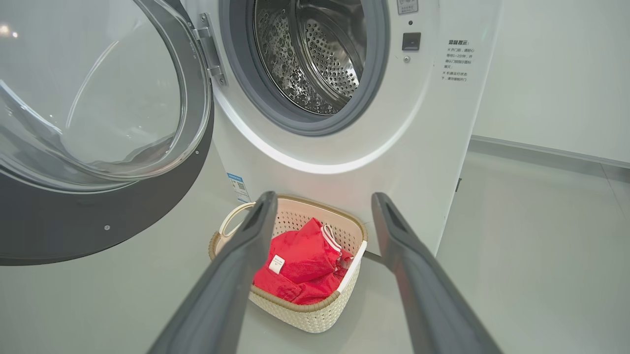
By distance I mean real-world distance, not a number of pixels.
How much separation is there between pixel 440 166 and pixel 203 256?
628 millimetres

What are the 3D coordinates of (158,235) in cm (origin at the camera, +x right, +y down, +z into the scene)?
(-50.2, 12.3, 77.2)

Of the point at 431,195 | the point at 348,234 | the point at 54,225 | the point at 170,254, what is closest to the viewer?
the point at 54,225

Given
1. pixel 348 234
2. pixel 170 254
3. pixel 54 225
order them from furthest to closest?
pixel 170 254
pixel 348 234
pixel 54 225

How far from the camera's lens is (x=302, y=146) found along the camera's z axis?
0.515 meters

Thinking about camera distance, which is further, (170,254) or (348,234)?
(170,254)

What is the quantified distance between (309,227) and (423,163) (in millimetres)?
292

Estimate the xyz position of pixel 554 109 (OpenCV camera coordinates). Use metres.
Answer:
(0.761, -0.278, 0.736)

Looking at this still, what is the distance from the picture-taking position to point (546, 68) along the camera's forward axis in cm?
68.9

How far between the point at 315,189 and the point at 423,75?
0.978 ft

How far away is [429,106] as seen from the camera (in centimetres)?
34.1

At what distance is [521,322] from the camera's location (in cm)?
45.6

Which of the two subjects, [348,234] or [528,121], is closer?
[348,234]

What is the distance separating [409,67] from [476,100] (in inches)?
3.97

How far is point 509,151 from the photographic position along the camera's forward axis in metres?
0.930

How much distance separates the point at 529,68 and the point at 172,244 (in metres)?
1.213

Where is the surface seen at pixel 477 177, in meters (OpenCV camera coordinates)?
(0.565, -0.067, 0.838)

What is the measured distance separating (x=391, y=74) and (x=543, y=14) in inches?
26.04

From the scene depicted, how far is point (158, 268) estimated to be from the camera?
0.659m

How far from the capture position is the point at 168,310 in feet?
1.810

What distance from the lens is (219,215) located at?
2.670 ft

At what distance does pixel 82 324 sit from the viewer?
1.772 feet

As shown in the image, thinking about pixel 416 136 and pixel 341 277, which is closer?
pixel 416 136
